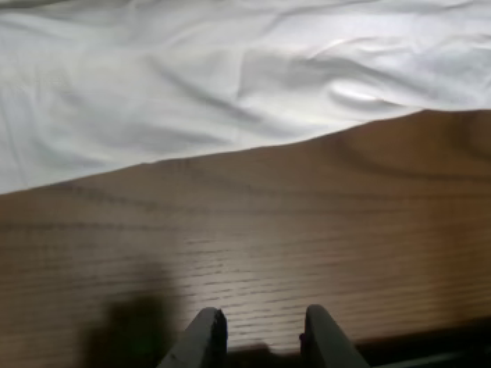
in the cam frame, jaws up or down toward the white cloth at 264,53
up

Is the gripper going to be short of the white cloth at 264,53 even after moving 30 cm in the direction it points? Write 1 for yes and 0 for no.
0

